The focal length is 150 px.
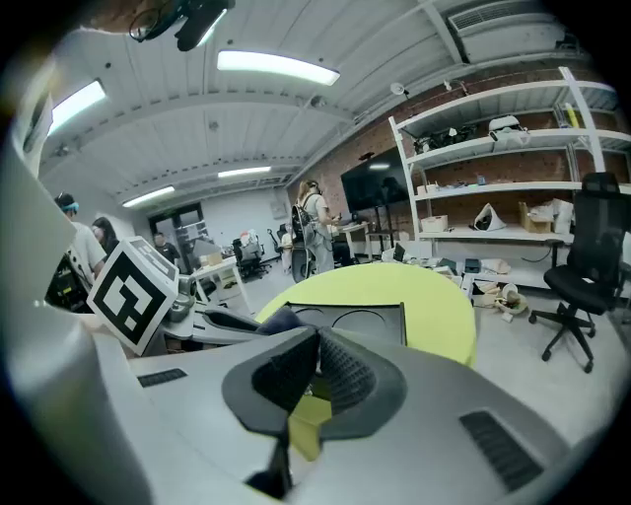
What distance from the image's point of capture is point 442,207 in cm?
174.6

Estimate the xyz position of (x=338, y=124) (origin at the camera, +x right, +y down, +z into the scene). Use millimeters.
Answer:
(365, -2787, 2584)

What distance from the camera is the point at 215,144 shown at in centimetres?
217.3

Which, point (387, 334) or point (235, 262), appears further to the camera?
point (235, 262)

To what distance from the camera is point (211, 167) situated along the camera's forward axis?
9.274 ft

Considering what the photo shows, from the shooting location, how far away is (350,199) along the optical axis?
102.09 inches

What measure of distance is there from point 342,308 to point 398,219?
101.85 inches

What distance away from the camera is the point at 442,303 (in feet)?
0.991

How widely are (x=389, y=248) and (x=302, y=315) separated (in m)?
2.652

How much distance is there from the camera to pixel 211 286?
189.7 centimetres

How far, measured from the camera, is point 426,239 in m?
2.015

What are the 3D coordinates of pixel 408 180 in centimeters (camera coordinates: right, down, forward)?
(99.9, -85.9, 147.7)

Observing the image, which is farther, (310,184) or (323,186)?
(323,186)

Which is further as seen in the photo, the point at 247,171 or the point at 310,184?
the point at 247,171

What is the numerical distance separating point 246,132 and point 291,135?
0.967 metres

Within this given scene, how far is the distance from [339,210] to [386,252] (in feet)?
7.065

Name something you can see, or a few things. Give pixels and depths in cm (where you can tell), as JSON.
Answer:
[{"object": "chair", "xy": [591, 265]}, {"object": "black box", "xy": [359, 322], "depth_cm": 22.9}, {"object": "dark cloth", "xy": [279, 317], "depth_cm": 19.1}, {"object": "round yellow bench", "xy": [394, 286], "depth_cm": 45.6}]

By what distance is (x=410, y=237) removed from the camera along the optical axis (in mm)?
2306
